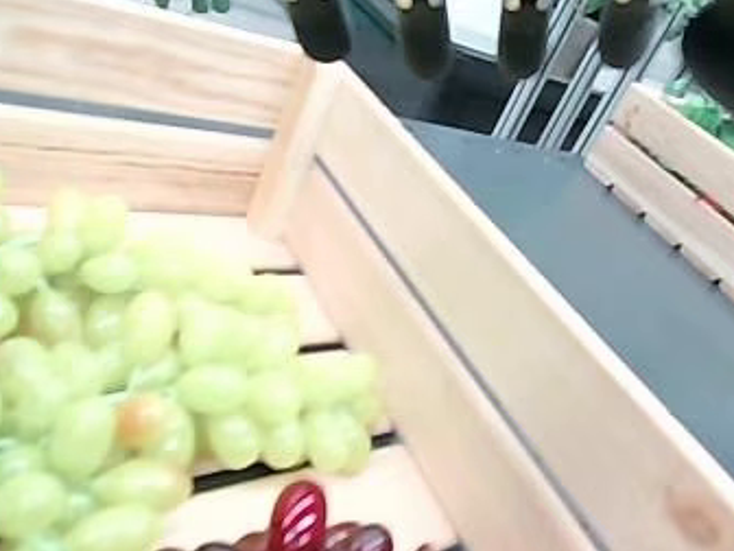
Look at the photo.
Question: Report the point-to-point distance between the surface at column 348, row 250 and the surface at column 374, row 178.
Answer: ~42 mm.

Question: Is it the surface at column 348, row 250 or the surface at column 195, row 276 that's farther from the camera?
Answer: The surface at column 348, row 250.

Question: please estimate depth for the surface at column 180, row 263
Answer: ~325 mm.

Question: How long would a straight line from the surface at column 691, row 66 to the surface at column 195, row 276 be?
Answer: ~287 mm.

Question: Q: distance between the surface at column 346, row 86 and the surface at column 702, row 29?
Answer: ~337 mm.

